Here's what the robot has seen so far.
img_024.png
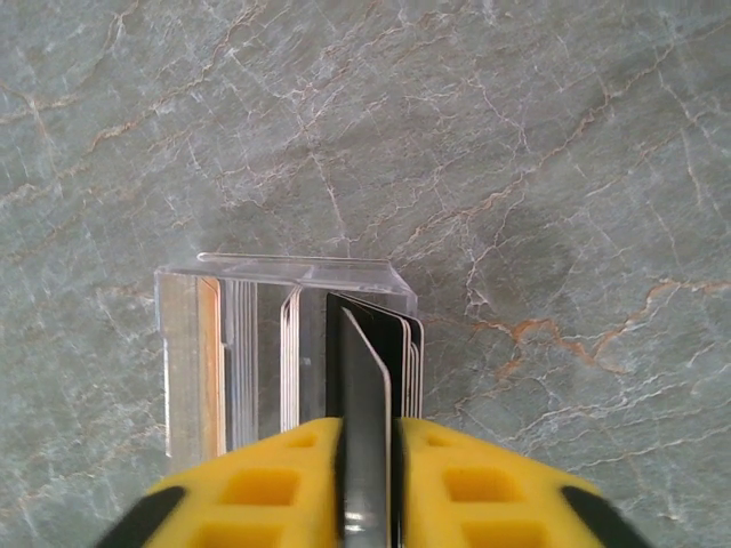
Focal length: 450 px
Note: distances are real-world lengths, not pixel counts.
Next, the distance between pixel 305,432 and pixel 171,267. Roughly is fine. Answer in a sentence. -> As the crow flies, pixel 305,432 to pixel 171,267 is 158 mm.
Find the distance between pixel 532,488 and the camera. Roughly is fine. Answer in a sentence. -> Relative to the camera, pixel 532,488 sits at a depth of 63 mm.
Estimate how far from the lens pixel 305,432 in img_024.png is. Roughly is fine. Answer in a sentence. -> Pixel 305,432 in img_024.png sits 82 mm from the camera.
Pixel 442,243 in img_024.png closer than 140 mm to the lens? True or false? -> false
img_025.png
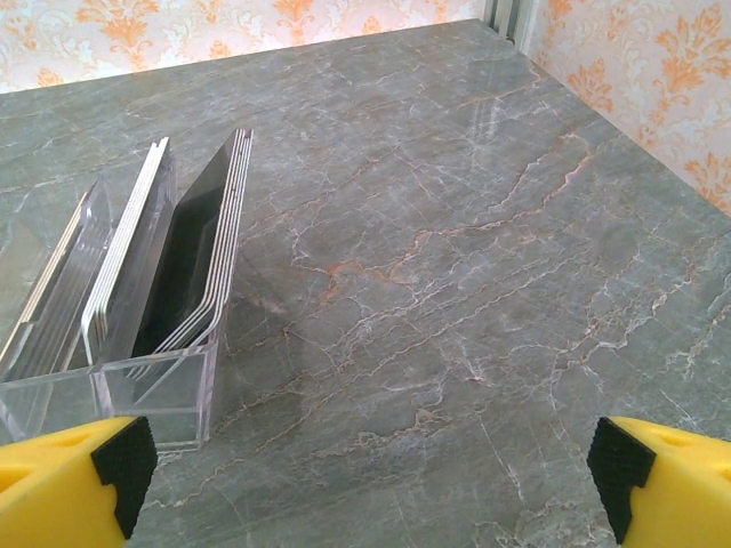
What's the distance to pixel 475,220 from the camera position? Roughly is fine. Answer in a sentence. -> From where the picture was taken, pixel 475,220 is about 238 mm away.
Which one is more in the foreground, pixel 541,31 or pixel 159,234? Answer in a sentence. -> Of pixel 541,31 and pixel 159,234, the shallower in depth is pixel 159,234.
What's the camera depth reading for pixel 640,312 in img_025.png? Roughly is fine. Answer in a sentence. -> From where the picture was taken, pixel 640,312 in img_025.png is about 197 mm away.
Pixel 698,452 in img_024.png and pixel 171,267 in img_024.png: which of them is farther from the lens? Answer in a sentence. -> As for pixel 698,452 in img_024.png and pixel 171,267 in img_024.png, the farther away is pixel 171,267 in img_024.png.
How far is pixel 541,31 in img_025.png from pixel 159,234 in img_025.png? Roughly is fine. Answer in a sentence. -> A string stretched from pixel 541,31 in img_025.png to pixel 159,234 in img_025.png would measure 409 mm.
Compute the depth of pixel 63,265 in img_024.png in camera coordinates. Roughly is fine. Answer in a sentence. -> From the lens, pixel 63,265 in img_024.png is about 235 mm away.
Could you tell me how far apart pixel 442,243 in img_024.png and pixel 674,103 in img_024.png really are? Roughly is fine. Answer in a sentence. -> As the crow flies, pixel 442,243 in img_024.png to pixel 674,103 in img_024.png is 91 mm.
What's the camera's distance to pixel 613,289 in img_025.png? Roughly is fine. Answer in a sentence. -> The depth of pixel 613,289 in img_025.png is 206 mm.
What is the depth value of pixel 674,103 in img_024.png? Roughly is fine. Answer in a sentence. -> From the lens, pixel 674,103 in img_024.png is about 148 mm away.
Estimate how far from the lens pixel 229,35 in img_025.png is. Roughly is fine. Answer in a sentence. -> The z-distance from the camera to pixel 229,35 in img_025.png is 386 mm.
